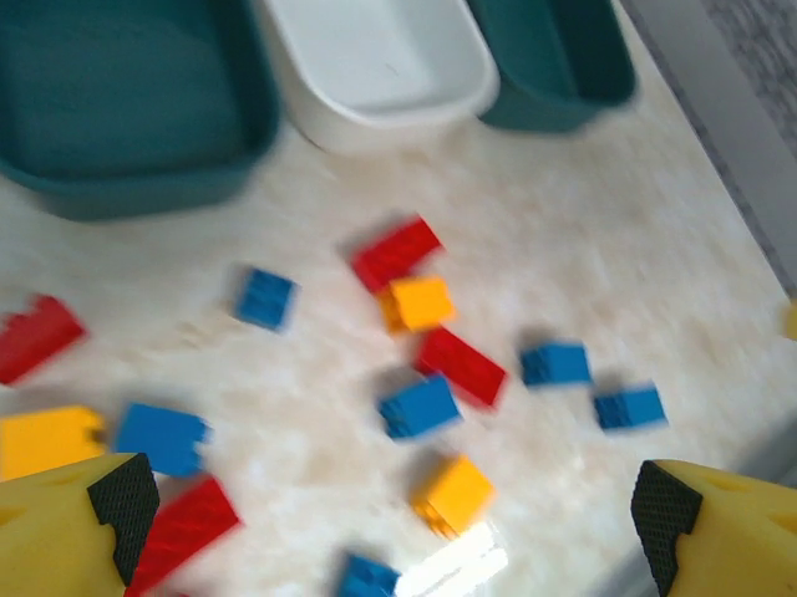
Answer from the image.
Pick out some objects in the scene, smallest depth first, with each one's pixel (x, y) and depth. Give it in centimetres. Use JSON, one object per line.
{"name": "yellow toy brick", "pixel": [30, 443], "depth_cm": 23.5}
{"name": "red toy brick", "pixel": [29, 340], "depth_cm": 25.0}
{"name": "yellow toy brick", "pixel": [791, 316], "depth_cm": 25.3}
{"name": "red toy brick", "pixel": [187, 525], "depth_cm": 25.6}
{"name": "blue toy brick", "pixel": [169, 438], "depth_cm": 25.7}
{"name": "yellow toy brick", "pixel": [456, 498], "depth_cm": 30.6}
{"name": "blue toy brick", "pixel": [264, 301], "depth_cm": 31.0}
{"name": "blue toy brick", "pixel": [421, 408], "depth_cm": 31.5}
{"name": "dark green plastic bin", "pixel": [110, 108], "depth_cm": 32.8}
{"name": "yellow toy brick", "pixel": [415, 305], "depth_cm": 33.5}
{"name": "red toy brick", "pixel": [481, 379], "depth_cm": 34.8}
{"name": "red toy brick", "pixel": [392, 258], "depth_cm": 35.1}
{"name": "blue toy brick", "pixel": [548, 363], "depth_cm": 36.2}
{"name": "blue toy brick", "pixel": [629, 408], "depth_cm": 37.8}
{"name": "white plastic bin", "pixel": [355, 76], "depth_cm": 41.2}
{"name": "dark green plastic bin", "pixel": [562, 64], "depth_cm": 51.6}

